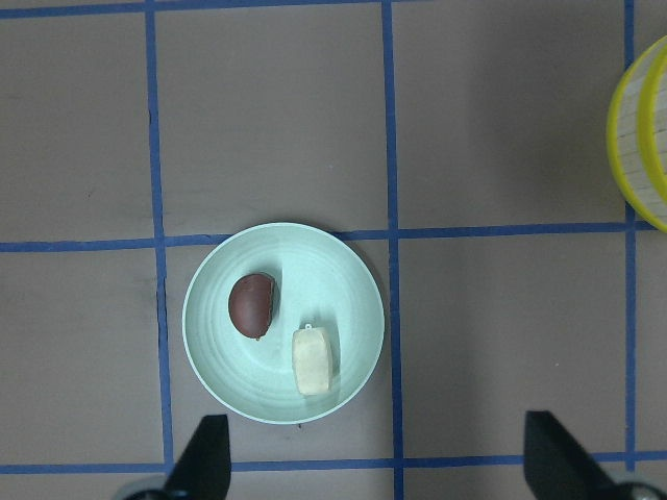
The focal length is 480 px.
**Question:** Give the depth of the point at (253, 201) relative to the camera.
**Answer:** 19.7 inches

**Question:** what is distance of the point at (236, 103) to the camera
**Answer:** 19.5 inches

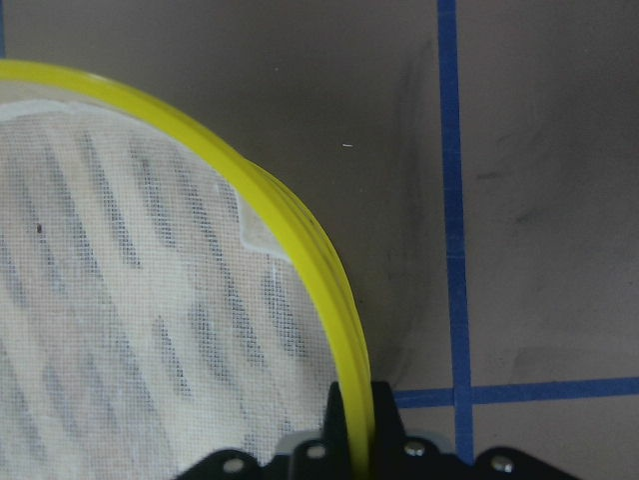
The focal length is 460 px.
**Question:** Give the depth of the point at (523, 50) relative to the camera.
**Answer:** 9.7 inches

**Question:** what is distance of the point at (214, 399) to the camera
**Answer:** 6.5 inches

